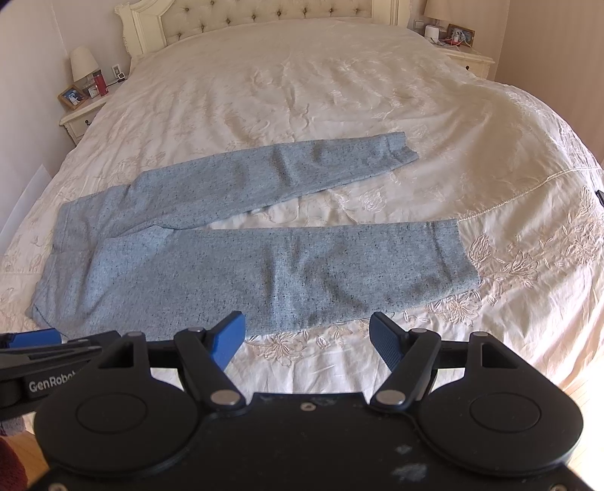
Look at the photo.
| measured depth of the surface at column 90, row 304 | 26.6 centimeters |
| distance camera to the surface at column 242, row 14 | 119.7 centimeters |
| the surface at column 121, row 48 vs the surface at column 305, row 244 closest | the surface at column 305, row 244 |
| the surface at column 230, row 281 depth (from camera) | 27.5 centimeters |
| distance from camera to the surface at column 446, row 57 | 92.1 centimeters |
| viewer distance to the surface at column 461, row 239 | 27.2 centimeters |
